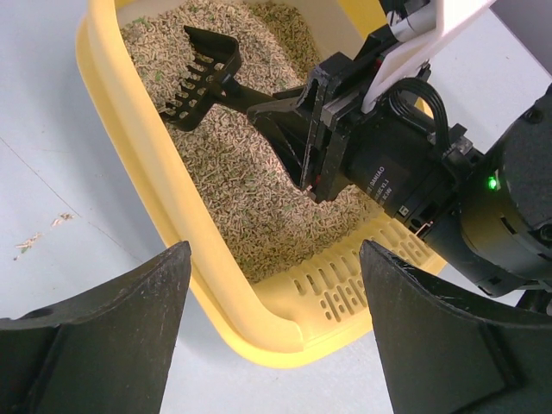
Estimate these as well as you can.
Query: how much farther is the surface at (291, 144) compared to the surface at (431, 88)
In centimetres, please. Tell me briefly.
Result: 6.4 centimeters.
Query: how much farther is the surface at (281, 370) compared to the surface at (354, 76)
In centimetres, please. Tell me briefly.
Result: 17.4 centimeters.
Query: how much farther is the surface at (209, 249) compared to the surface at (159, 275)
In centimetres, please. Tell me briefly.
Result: 12.1 centimeters.
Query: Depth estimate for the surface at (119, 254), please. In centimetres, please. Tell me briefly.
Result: Approximately 32.0 centimeters.
